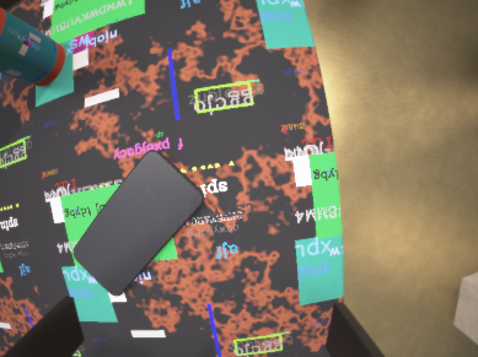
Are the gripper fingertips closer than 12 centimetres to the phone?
no
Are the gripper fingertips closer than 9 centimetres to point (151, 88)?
no
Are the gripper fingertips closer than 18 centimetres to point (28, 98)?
no
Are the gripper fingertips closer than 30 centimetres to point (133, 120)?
yes
